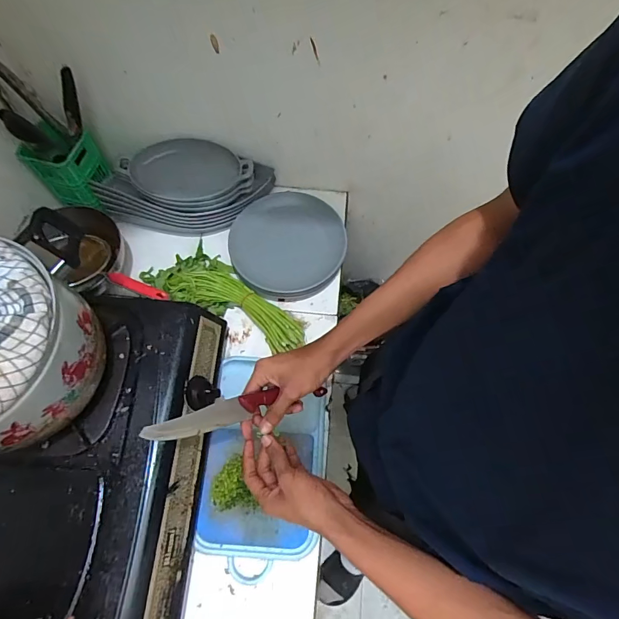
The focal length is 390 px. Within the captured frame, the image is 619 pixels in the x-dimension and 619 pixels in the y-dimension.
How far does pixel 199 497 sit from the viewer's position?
605mm

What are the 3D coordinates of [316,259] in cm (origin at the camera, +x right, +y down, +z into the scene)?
(1.4, -9.8, 76.5)

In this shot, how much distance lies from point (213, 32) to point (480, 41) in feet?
1.281

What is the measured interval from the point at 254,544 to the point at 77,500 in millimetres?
255

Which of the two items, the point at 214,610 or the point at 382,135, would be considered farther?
the point at 382,135

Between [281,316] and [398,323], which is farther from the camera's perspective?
[281,316]

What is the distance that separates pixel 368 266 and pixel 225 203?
498 mm

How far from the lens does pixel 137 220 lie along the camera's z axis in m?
0.793

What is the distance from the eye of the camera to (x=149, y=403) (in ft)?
1.872

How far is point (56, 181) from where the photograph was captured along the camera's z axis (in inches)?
28.60

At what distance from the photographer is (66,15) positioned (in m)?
0.558

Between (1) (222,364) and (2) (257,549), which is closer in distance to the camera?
(2) (257,549)

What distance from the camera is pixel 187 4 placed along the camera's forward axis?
1.704 feet

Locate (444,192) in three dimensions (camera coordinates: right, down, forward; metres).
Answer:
(0.301, -0.261, 0.872)

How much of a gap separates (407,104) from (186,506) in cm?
72.5

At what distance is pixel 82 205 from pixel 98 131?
0.577ft

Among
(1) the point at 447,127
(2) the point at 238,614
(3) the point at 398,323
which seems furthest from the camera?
(1) the point at 447,127

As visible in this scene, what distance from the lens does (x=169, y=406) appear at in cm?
57.0

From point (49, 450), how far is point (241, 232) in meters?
0.465

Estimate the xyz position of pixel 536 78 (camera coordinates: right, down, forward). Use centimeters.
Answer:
(34.4, -34.9, 59.3)

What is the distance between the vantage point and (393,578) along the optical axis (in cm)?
37.6

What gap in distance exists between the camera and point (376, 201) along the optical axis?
913mm

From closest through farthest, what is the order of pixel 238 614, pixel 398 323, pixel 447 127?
1. pixel 398 323
2. pixel 238 614
3. pixel 447 127
